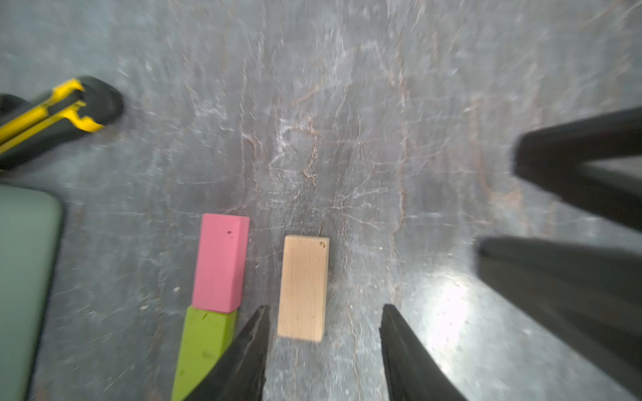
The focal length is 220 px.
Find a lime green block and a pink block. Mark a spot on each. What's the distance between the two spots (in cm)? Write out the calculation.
Lime green block: pixel (208, 329), depth: about 14.8 cm
Pink block: pixel (224, 230), depth: about 15.3 cm
Difference across the image: about 6.1 cm
Depth difference = 15.3 - 14.8 = 0.5 cm
Distance = sqrt(difference across the image^2 + depth difference^2) = sqrt(6.1^2 + 0.5^2) = 6.1 cm
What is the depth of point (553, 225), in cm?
14.3
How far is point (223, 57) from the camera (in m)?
0.183
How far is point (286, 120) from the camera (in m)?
0.171
